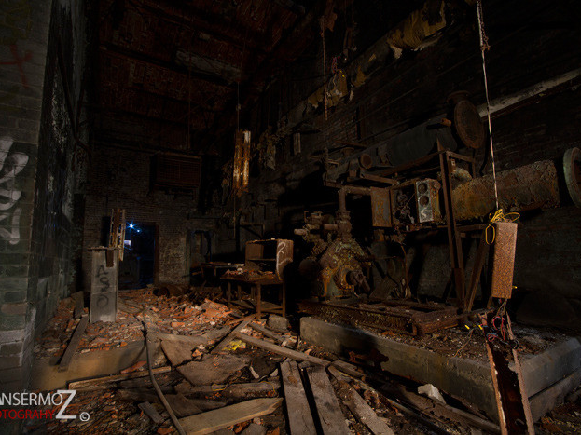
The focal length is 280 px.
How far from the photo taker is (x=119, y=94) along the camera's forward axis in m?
11.4

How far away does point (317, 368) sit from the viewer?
3.60 metres

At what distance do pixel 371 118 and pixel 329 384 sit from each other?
6.21m

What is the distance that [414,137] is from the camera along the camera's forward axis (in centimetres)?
508

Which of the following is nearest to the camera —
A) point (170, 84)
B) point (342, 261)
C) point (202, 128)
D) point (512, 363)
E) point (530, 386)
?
point (512, 363)

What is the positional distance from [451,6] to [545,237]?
437 cm

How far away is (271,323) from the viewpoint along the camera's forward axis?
5.75 m

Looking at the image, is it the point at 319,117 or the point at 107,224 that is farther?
the point at 107,224

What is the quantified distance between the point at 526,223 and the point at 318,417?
4.23 m

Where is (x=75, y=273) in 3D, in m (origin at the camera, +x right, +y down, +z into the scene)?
(-7.94, 2.05, 10.07)

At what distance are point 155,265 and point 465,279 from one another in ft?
38.4

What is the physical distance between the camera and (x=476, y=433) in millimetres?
2395

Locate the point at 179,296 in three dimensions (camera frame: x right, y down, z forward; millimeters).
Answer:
(-3590, 2548, 8894)

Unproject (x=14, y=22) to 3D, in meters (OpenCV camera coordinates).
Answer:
(-2.86, -2.02, 2.82)

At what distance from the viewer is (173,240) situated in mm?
12942

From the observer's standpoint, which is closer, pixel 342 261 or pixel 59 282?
pixel 342 261

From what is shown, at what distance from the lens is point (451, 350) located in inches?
120

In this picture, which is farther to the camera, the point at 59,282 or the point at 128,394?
the point at 59,282

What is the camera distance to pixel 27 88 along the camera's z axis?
281 centimetres

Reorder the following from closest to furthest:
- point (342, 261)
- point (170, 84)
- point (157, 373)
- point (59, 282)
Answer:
1. point (157, 373)
2. point (342, 261)
3. point (59, 282)
4. point (170, 84)

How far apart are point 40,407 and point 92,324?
7.92 feet

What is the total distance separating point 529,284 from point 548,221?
1.00 m

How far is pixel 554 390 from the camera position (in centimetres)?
290
